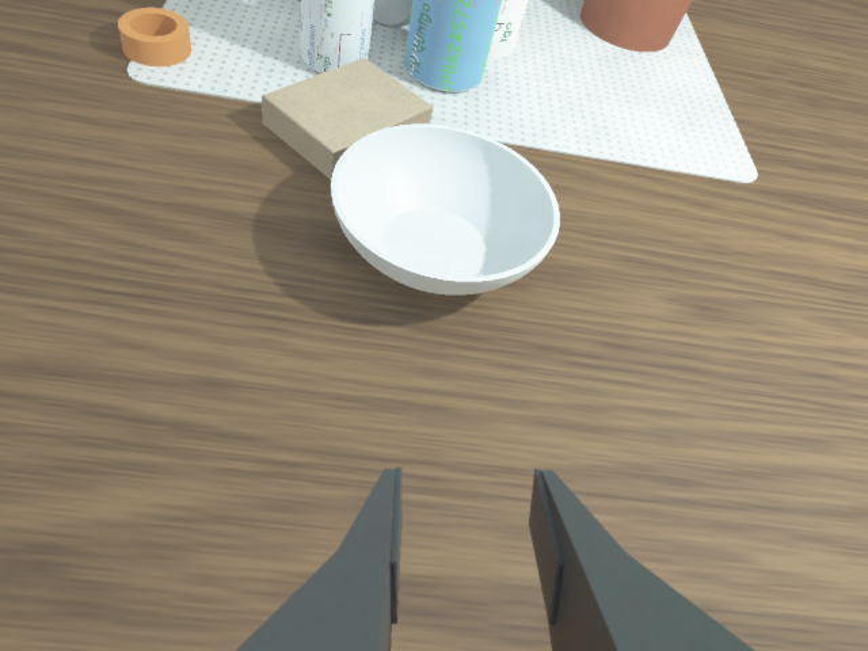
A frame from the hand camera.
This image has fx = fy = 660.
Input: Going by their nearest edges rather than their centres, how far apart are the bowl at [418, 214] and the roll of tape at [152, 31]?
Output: Roughly 18 cm.
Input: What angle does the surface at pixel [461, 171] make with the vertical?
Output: Roughly 40 deg.
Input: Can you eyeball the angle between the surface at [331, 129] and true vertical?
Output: Roughly 90 deg.
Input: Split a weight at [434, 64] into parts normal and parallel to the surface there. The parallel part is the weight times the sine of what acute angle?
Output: Roughly 90 deg.
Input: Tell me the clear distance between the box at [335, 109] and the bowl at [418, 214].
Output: Roughly 2 cm.
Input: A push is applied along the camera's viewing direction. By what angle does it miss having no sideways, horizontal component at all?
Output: Roughly 39 deg.
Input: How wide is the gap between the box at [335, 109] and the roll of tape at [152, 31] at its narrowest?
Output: Roughly 9 cm.
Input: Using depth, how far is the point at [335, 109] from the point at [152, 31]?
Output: Roughly 17 cm.
